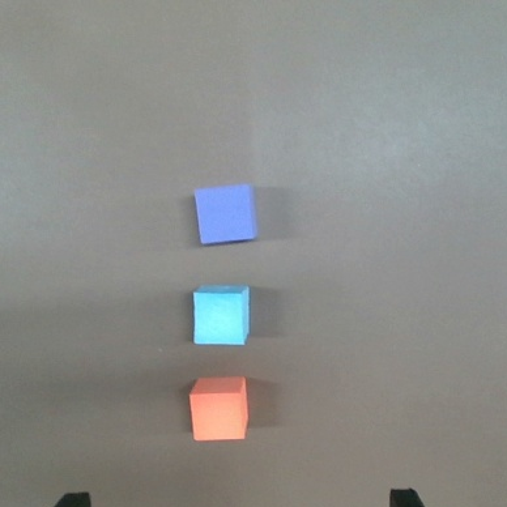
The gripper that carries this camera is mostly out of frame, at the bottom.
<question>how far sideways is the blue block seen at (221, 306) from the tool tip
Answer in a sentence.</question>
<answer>To line the gripper up with the blue block seen at (221, 306), it needs to move 1.8 in left.</answer>
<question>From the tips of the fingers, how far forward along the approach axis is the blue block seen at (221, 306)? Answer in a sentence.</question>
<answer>Measured along the approach axis, the fingertips are short of the blue block seen at (221, 306) by 16.6 in.</answer>
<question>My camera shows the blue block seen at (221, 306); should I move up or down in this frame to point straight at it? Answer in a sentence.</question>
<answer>Judging by the wrist camera, the tool tip reaches alignment with the blue block seen at (221, 306) by moving up.</answer>
